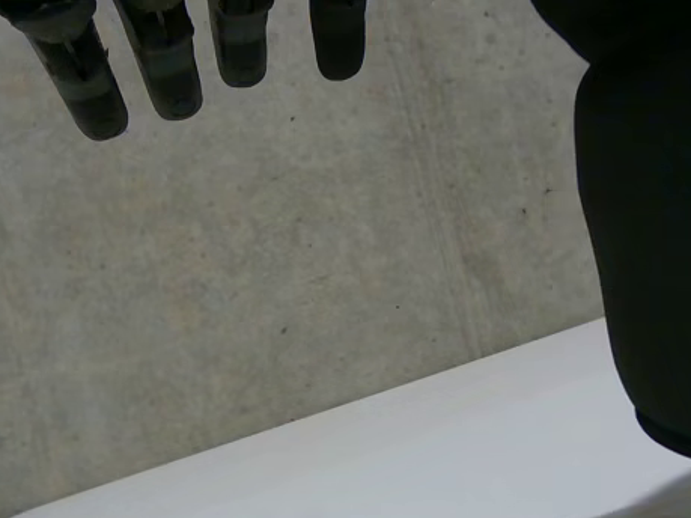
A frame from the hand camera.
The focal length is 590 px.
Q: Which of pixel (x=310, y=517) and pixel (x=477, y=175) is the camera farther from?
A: pixel (x=477, y=175)
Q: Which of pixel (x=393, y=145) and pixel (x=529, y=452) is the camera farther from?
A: pixel (x=393, y=145)
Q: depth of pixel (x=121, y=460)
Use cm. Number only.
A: 61
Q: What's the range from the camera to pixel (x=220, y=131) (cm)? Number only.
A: 63
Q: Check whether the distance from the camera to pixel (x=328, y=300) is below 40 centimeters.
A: Nope.
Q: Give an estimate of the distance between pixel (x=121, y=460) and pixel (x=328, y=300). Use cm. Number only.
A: 28
